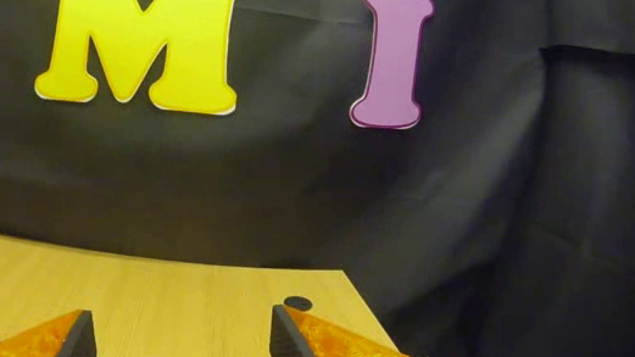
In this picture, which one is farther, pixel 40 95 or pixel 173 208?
pixel 173 208

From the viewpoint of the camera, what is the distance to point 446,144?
0.801m

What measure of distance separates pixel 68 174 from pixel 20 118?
0.488 feet

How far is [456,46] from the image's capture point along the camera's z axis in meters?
0.745

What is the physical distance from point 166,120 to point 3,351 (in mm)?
575

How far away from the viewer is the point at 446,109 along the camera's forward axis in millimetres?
775

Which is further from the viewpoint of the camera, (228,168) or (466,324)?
(466,324)

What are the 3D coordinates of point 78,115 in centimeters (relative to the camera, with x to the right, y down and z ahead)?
(-39.7, -11.9, 55.7)

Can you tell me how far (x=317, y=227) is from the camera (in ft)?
2.583

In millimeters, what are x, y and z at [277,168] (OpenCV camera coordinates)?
(-72, -20, 706)

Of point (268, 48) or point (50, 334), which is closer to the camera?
point (50, 334)

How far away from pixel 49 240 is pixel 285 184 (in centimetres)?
49.6

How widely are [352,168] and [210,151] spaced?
0.276 meters

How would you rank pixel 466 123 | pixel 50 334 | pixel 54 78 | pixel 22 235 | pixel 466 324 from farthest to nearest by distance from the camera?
pixel 466 324 → pixel 466 123 → pixel 22 235 → pixel 54 78 → pixel 50 334

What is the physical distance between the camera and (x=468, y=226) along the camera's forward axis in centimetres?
89.0

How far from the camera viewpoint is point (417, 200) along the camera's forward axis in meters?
0.827

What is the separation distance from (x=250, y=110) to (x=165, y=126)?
15.0 cm

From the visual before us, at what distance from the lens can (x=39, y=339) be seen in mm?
101

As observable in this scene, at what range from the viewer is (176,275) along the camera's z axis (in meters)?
0.699

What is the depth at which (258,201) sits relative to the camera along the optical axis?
0.728 m

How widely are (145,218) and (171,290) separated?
163 mm

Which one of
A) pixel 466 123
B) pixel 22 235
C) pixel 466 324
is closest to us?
pixel 22 235

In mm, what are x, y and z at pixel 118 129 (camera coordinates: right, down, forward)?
(-331, -92, 587)
